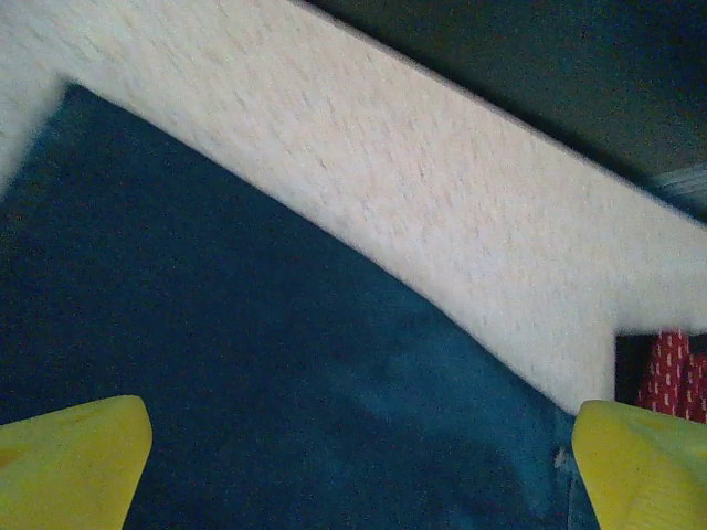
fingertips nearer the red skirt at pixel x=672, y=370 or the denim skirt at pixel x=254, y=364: denim skirt
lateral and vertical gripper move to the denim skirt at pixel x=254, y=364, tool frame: left 6.0 cm, then down 8.9 cm
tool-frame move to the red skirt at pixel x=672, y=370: right 29.3 cm, then down 19.7 cm, then forward 24.8 cm
